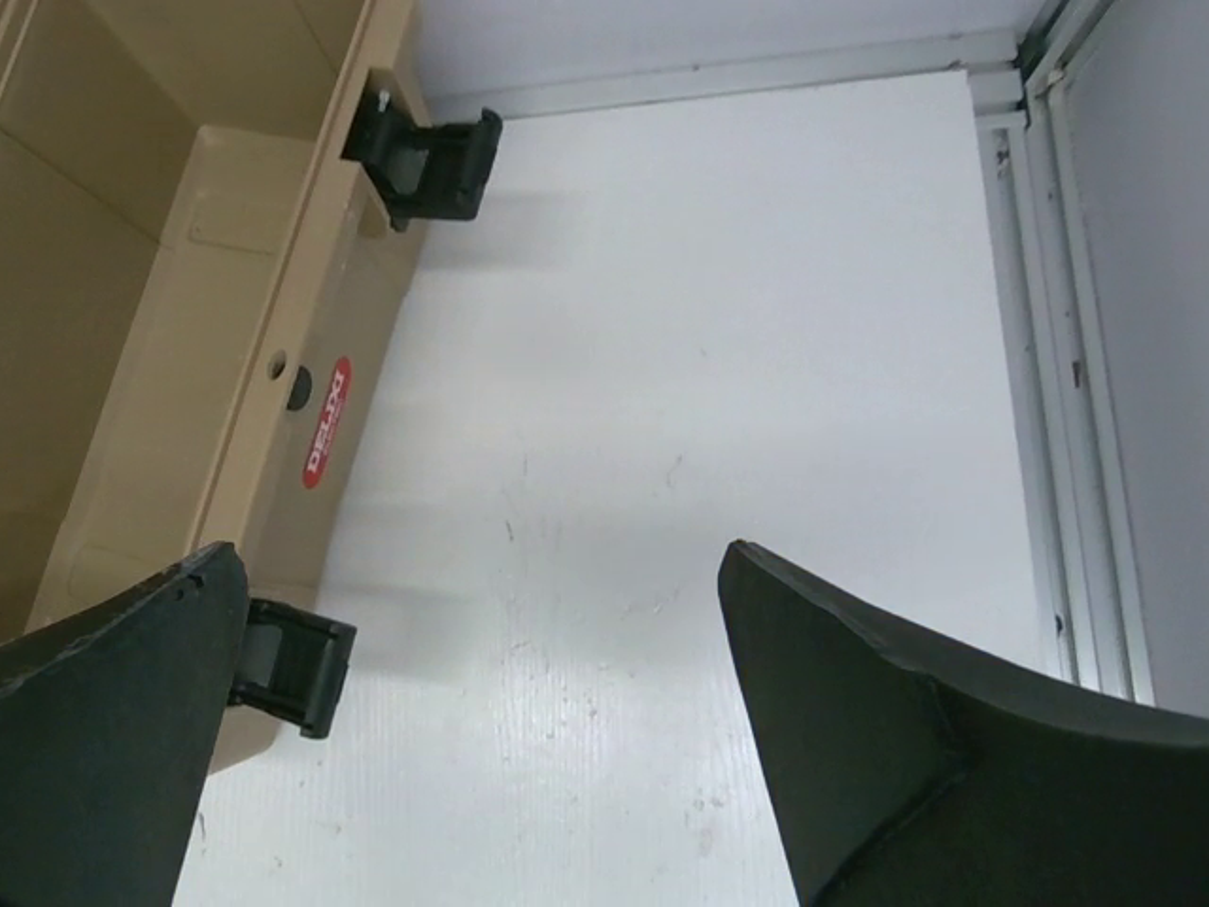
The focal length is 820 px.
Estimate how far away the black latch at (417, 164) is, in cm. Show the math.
Actual size ≈ 7.0 cm
Edge pixels: (344, 152), (489, 177)
Apparent size = √((489 - 344)² + (177 - 152)²) = 147 px
Depth = focal length × actual size / apparent size = 820 × 7.0 / 147 = 39.0 cm
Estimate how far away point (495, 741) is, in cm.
47.9
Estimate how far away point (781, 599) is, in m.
0.12
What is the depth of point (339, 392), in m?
0.47
